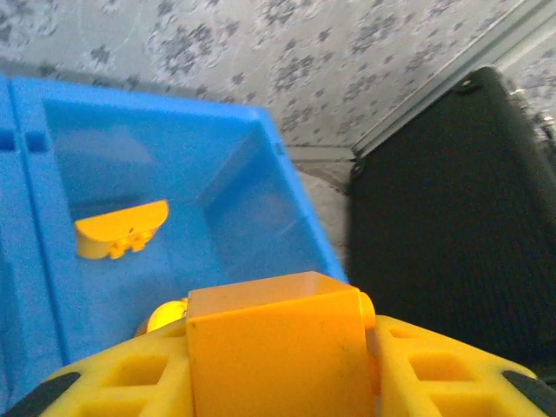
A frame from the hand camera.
[request] The yellow-orange lego @ [276, 335] is how far from the spot at pixel [39, 169] in mm? A rough figure will do. Tell me briefly.
[reply] Best guess: 128 millimeters.
[request] I'd like to know which is nearer the camera: the yellow-orange lego @ [276, 335] or the blue bin @ [53, 287]. Tell me briefly.
[reply] Should be the yellow-orange lego.
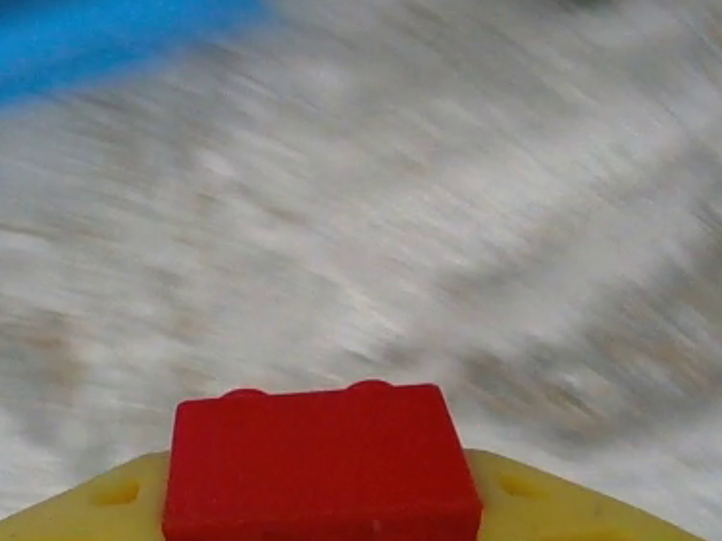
[request] The red lego @ [318, 511] is how far from the spot at pixel [274, 441] in mm? A rough figure will do. Tell me briefly.
[reply] Best guess: 11 millimeters.
[request] I'd like to know which is nearer the camera: the red lego @ [318, 511] or the spot at pixel [672, 451]. Tell me briefly.
[reply] Should be the red lego @ [318, 511].
